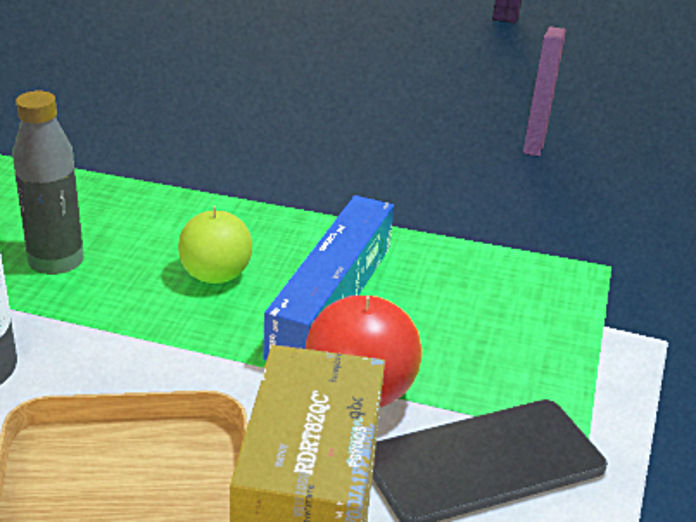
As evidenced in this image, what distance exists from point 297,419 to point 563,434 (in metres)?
0.29

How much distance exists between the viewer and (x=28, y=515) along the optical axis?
2.093 feet

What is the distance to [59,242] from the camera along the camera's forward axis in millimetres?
841

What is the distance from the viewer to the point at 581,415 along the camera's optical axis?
0.76m

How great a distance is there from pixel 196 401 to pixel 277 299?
102mm

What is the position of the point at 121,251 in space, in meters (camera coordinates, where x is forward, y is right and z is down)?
(0.891, -0.196, -0.009)

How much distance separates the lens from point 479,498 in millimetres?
672

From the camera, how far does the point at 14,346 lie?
2.476 feet

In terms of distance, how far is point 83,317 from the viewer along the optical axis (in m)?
0.81

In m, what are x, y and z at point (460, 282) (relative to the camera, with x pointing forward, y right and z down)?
(0.882, 0.092, 0.018)

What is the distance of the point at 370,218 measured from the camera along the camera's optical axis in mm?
870

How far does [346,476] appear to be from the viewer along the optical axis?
0.47 m

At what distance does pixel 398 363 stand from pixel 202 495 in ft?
0.51

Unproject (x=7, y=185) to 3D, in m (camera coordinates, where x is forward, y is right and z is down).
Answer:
(0.971, -0.324, -0.073)

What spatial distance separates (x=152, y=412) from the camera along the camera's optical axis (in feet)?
2.35
